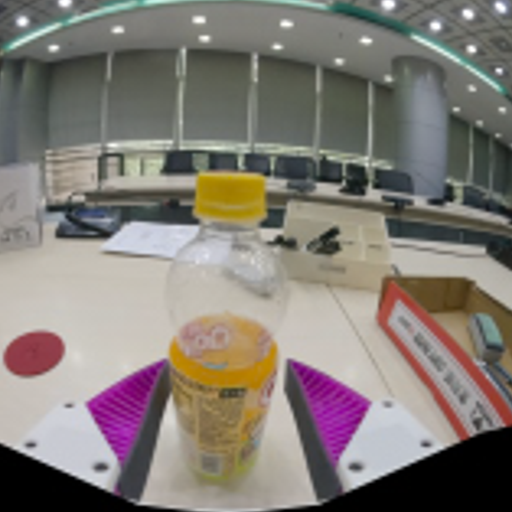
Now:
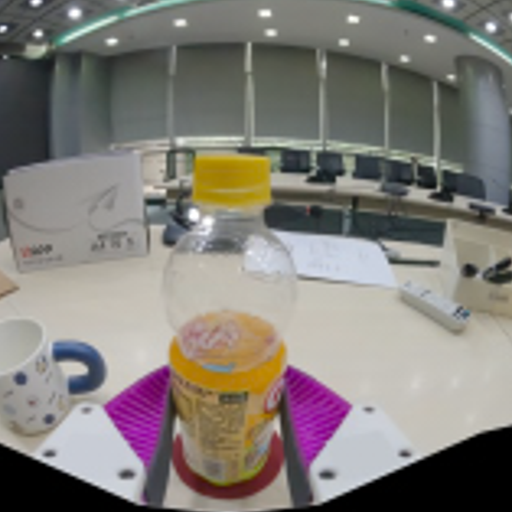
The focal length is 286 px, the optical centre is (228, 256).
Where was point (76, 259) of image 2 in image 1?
out of view
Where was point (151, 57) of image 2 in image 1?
[90, 63]
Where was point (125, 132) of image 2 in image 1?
[60, 137]
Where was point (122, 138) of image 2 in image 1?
[57, 144]
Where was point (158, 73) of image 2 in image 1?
[95, 79]
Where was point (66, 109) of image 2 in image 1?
[7, 115]
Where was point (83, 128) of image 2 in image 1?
[21, 135]
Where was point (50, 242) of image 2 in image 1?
out of view
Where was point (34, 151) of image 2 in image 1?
out of view
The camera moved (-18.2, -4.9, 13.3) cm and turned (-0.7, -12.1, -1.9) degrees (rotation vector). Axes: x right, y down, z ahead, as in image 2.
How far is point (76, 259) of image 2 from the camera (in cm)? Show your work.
In image 1: out of view, so can't triangulate
Depth: about 54.9 cm
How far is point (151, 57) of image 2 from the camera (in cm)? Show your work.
In image 1: (90, 63)
Lens distortion: too large to triangulate
Depth: about 432.3 cm
